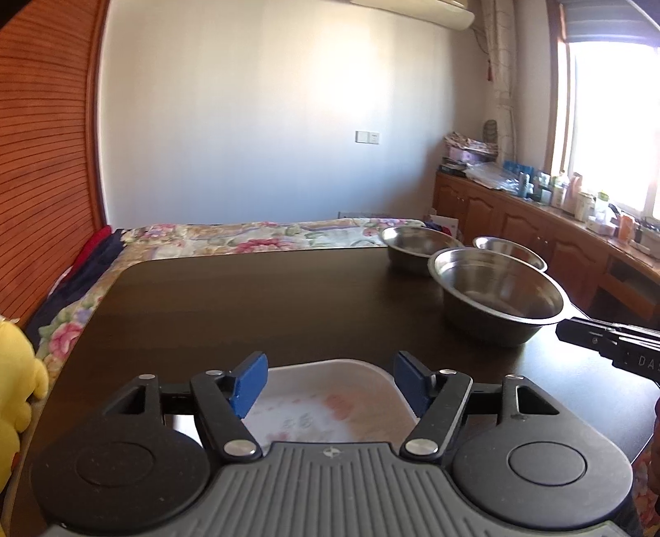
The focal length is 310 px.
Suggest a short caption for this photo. Gripper at a bedroom table
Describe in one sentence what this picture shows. A gripper with blue-tipped jaws is in front of a dark table holding a white tray and shiny round bowls, with a flowery bedspread, a wooden cabinet and a bright window beyond.
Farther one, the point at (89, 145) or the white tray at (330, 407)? point at (89, 145)
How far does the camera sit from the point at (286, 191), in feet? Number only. 6.7
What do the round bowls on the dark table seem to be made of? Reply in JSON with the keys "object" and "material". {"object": "bowls", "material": "metal"}
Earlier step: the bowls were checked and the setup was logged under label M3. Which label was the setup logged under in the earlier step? The setup was logged under label M3.
